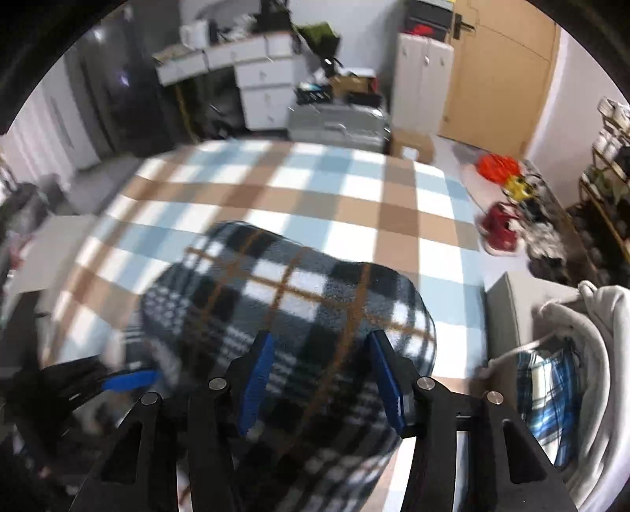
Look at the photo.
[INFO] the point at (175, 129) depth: 136.1 cm
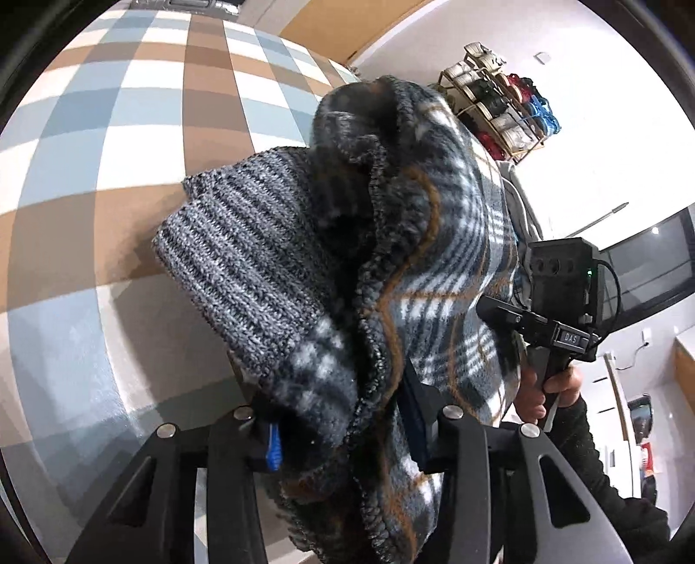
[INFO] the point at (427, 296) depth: 11.8 cm
